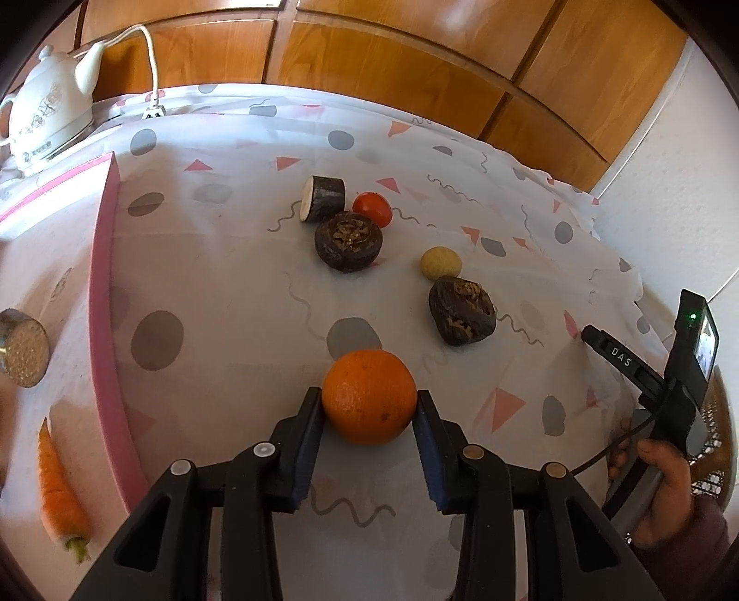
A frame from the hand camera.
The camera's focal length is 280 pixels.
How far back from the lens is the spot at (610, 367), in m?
0.224 m

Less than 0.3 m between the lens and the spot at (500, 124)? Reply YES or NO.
NO

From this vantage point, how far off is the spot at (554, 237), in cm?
30.9 cm

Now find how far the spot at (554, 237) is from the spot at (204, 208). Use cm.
39.5 cm

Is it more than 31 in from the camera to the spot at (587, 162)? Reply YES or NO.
NO

